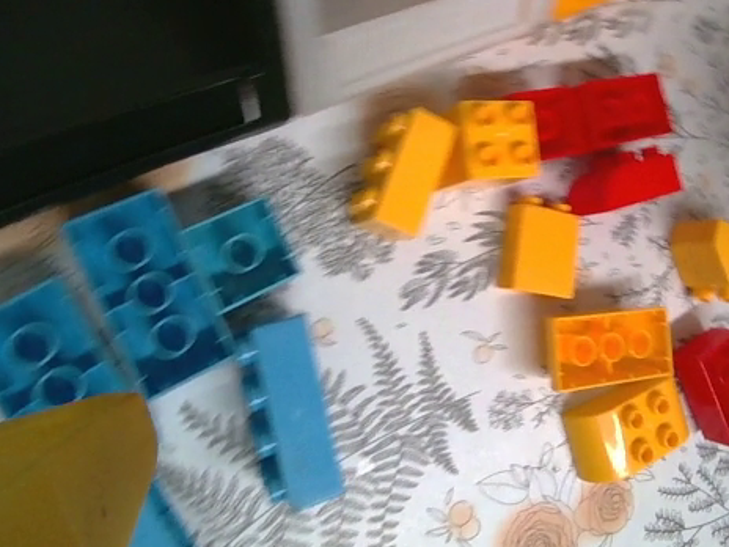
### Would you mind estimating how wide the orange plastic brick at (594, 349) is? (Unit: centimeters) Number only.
3.1

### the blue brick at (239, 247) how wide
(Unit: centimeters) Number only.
3.0

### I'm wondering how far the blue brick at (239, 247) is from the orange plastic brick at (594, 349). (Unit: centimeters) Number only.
15.7

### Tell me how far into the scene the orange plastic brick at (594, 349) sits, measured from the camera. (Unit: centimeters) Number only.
27.1

